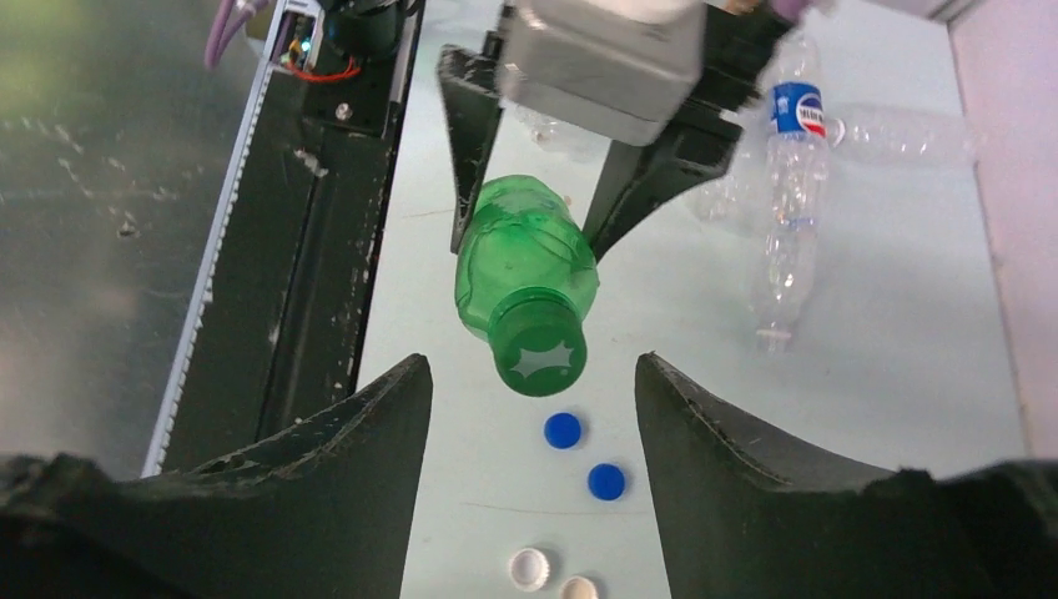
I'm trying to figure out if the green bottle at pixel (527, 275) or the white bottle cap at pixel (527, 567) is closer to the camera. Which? the green bottle
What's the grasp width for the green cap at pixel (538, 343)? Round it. approximately 0.03 meters
